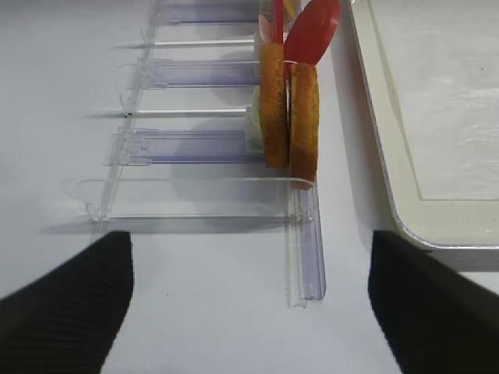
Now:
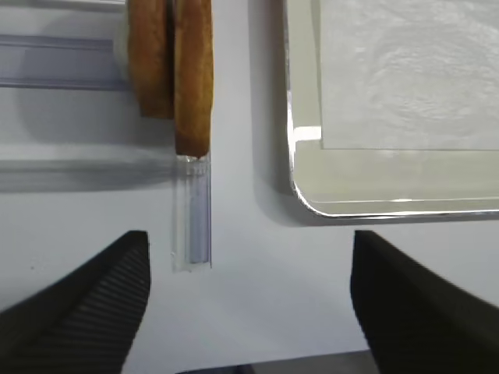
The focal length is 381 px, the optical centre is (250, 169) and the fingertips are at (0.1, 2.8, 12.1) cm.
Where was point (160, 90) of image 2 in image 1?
[280, 122]
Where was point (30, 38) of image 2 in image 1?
[184, 133]
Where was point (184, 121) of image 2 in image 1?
[298, 136]
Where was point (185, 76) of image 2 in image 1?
[299, 102]
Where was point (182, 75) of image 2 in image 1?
[297, 102]
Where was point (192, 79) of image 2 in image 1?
[304, 102]
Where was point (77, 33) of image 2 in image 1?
[216, 129]
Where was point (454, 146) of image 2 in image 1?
out of view
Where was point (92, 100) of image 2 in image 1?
[225, 170]
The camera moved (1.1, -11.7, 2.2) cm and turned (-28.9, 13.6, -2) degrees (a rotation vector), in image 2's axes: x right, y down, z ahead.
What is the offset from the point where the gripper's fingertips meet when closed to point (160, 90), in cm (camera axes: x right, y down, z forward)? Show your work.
Same point in image 1: (280, 122)
Lens distortion: small
With the camera's turn undone = (280, 122) rotated by (28.9, -13.6, 2) degrees = (189, -110)
Shift in y = -110 - 90 = -200 px
Pixels from centre = -110 - 169 = -279 px
Depth = (focal length · move down - pixels from centre · move ahead) / shift = (381 · (-11.7) - (-279) · 2.2) / (-200) = (-4457.7 - (-613.8)) / (-200) = -3843.9 / (-200) = 19.2 cm
Right of the camera = (x - centre x) · depth / focal length = (160 - 250) · 19.2 / 381 = -4.5 cm
Down from the camera = (y - centre y) · depth / focal length = (90 - 169) · 19.2 / 381 = -4.0 cm
Offset = (right, down, depth) - fingertips = (-4.5, -4.0, 19.2) - (0.1, 2.8, 12.1) = (-4.6, -6.8, 7.1) cm
Would closing now pinch that exact spot? no
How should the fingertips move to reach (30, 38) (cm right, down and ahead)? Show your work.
Same point in image 1: (184, 133)
Lens distortion: small
With the camera's turn undone = (184, 133) rotated by (28.9, -13.6, 2) degrees = (62, -111)
Shift in y = -111 - 38 = -149 px
Pixels from centre = -111 - 169 = -280 px
Depth = (focal length · move down - pixels from centre · move ahead) / shift = (381 · (-11.7) - (-280) · 2.2) / (-149) = (-4457.7 - (-616)) / (-149) = -3841.7 / (-149) = 25.8 cm
Right of the camera ≈ -14.7 cm
Down from the camera ≈ -8.8 cm
Offset = (right, down, depth) - fingertips = (-14.7, -8.8, 25.8) - (0.1, 2.8, 12.1) = (-14.8, -11.6, 13.7) cm
Would closing now pinch that exact spot? no
